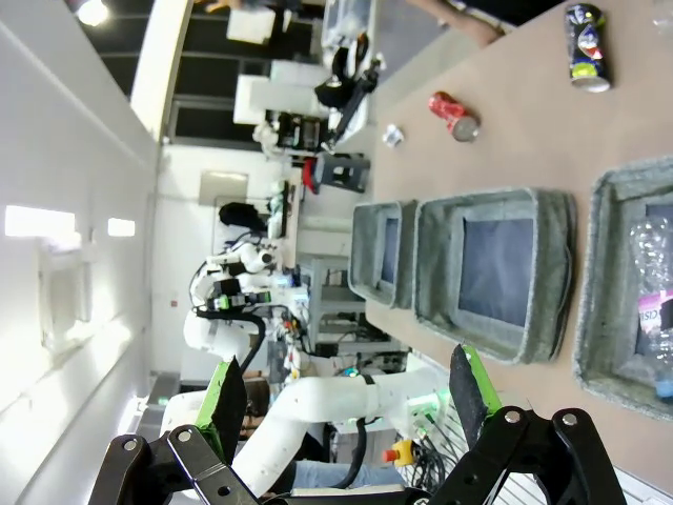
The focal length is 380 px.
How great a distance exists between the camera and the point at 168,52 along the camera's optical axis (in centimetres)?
469.8

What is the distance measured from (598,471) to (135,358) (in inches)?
198.77

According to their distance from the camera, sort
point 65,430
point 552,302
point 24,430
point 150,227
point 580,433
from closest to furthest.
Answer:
point 580,433, point 552,302, point 24,430, point 65,430, point 150,227

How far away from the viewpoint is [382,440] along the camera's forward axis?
2932 mm

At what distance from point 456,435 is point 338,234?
8.180ft

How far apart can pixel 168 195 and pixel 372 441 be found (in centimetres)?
419.5

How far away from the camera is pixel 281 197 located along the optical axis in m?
2.51

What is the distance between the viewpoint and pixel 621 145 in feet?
1.12

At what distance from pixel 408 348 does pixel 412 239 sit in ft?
6.77

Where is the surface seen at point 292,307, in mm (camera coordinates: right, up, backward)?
(-255, -288, -2421)

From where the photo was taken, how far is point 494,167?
582mm

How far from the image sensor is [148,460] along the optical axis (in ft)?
0.29

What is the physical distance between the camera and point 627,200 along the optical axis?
32.4cm

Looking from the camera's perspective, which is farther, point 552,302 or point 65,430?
point 65,430

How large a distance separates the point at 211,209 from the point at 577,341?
539.3 centimetres

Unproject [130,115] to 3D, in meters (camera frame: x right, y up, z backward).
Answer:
(-2.295, 1.667, -3.742)

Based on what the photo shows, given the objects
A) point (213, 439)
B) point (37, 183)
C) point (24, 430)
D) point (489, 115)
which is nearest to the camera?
point (213, 439)

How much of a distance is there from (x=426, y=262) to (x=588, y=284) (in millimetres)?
359

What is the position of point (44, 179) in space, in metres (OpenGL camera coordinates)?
(-1.930, 0.554, -2.023)

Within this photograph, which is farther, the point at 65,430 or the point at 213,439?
the point at 65,430

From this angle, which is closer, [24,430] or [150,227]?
[24,430]

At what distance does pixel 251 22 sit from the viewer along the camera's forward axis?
431.0 centimetres

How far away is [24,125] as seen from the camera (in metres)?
1.65
